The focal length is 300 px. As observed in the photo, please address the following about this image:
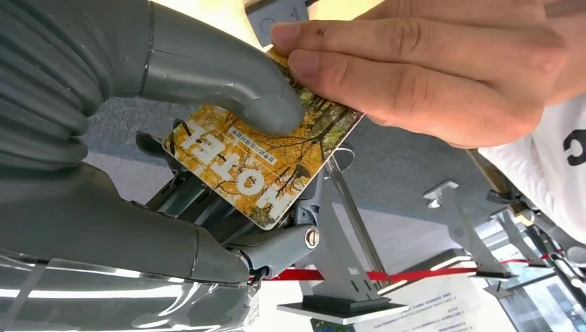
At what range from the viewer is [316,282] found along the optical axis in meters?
1.20

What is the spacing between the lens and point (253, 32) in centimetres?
37.4
